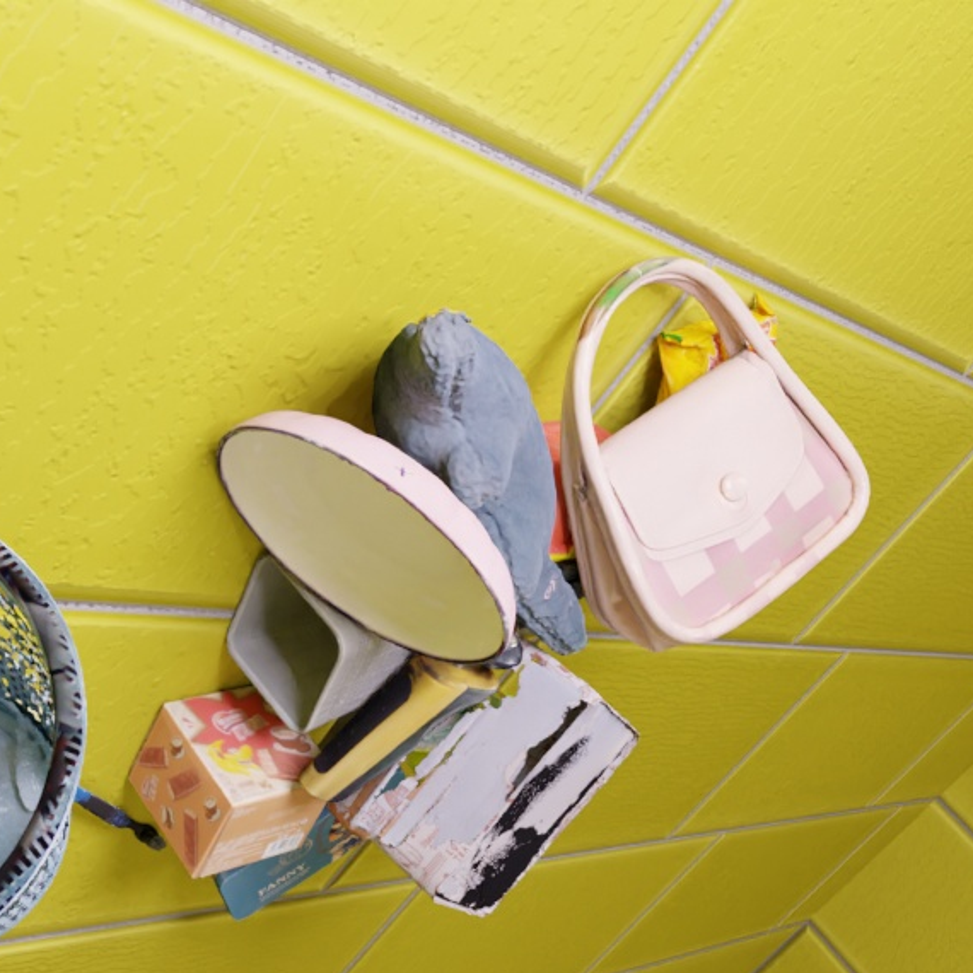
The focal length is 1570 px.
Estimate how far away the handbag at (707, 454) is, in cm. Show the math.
Endpoints: (590, 300), (802, 579)
Actual size ≈ 22.4 cm
Size in the image = sqrt((802 - 590)^2 + (579 - 300)^2) = 350 px
Distance = focal length * actual size / size in the image = 1570 * 22.4 / 350 = 100.5 cm
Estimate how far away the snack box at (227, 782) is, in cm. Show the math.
Endpoints: (140, 800), (313, 745)
Actual size ≈ 12.3 cm
Size in the image = sqrt((313 - 140)^2 + (800 - 745)^2) = 182 px
Distance = focal length * actual size / size in the image = 1570 * 12.3 / 182 = 106.1 cm
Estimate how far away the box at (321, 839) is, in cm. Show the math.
Endpoints: (215, 887), (398, 762)
Actual size ≈ 17.2 cm
Size in the image = sqrt((398 - 215)^2 + (887 - 762)^2) = 222 px
Distance = focal length * actual size / size in the image = 1570 * 17.2 / 222 = 121.6 cm
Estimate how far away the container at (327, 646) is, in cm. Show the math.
Endpoints: (253, 563), (401, 667)
Actual size ≈ 11.7 cm
Size in the image = sqrt((401 - 253)^2 + (667 - 563)^2) = 181 px
Distance = focal length * actual size / size in the image = 1570 * 11.7 / 181 = 101.5 cm
